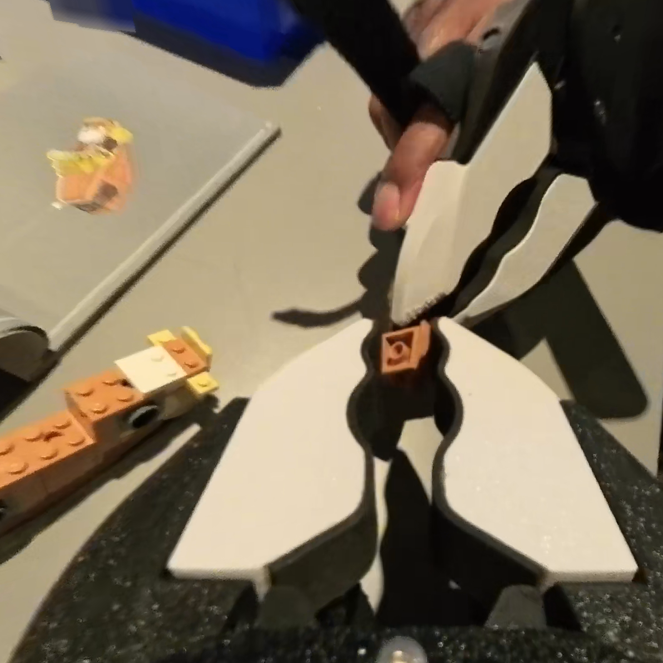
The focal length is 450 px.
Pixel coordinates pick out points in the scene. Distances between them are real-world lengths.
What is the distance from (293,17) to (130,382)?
26.3cm

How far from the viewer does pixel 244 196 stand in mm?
266

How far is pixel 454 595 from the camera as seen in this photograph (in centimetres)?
16.1

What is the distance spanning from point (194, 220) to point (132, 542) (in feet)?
0.68

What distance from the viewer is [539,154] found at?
0.15m

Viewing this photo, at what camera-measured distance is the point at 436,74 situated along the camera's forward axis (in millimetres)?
150

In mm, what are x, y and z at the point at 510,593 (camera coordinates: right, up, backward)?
(24, -35, -53)

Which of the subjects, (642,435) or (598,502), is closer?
(598,502)

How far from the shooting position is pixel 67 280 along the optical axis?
0.732ft

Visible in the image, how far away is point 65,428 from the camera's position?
0.17 meters

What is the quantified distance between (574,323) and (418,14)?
0.17 metres

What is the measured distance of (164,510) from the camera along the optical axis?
0.244 ft

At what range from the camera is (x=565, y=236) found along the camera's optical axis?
169 mm

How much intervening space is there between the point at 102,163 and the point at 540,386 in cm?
25.5

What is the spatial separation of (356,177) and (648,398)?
21.2 cm

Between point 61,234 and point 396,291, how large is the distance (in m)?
0.17

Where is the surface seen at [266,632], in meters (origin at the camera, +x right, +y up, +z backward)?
(-0.007, -0.036, -0.052)

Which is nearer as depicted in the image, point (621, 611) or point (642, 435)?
point (621, 611)

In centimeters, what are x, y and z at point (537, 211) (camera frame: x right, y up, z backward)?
(7.8, 4.4, -15.9)

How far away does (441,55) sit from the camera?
0.15 meters
